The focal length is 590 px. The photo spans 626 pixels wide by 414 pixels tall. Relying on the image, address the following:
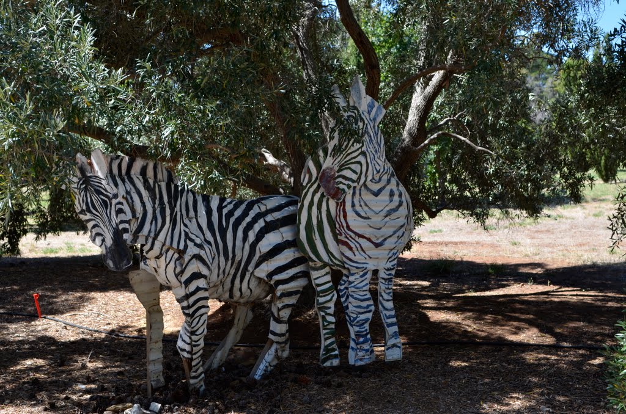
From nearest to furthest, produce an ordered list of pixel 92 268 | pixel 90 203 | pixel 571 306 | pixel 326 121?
pixel 90 203, pixel 326 121, pixel 571 306, pixel 92 268

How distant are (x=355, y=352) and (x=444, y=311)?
287 centimetres

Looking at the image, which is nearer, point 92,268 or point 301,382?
point 301,382

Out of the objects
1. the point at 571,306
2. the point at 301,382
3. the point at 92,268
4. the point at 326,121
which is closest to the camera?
the point at 301,382

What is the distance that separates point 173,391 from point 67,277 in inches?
262

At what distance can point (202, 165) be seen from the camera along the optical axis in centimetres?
520

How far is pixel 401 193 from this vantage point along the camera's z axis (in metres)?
5.86

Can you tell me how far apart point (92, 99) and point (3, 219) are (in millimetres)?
6623

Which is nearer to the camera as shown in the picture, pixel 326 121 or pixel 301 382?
pixel 301 382

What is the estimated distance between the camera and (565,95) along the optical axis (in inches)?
308

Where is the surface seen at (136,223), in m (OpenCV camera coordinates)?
(-1.51, 0.14, 5.00)

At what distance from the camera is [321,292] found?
5.75m

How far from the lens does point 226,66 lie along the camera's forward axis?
205 inches

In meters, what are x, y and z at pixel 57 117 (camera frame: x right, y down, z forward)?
(-1.91, -0.67, 4.39)

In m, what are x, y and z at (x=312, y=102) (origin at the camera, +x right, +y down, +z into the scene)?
(-0.01, -1.05, 5.89)

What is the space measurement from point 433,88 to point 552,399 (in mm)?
4222

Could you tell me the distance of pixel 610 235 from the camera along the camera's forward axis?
15.7m

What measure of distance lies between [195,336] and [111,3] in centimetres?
380

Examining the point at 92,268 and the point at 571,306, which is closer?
the point at 571,306

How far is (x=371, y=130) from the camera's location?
573 centimetres

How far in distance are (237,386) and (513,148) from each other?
4.92m

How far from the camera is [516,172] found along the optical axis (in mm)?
7773

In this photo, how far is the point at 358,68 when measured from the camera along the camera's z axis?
916cm
